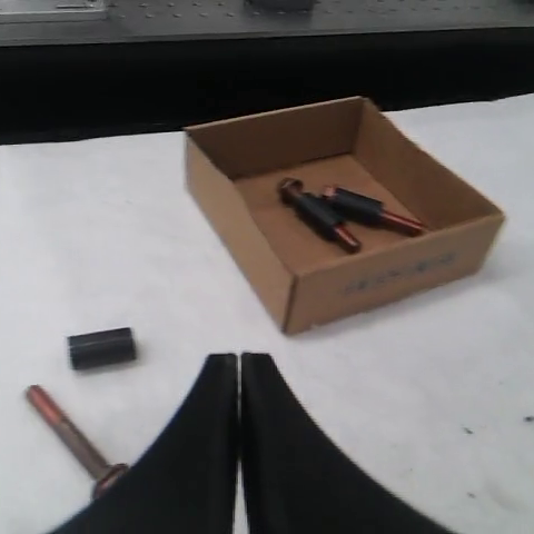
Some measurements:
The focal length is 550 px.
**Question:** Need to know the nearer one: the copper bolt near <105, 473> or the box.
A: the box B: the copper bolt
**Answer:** B

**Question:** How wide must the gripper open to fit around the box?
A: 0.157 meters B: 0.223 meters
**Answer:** A

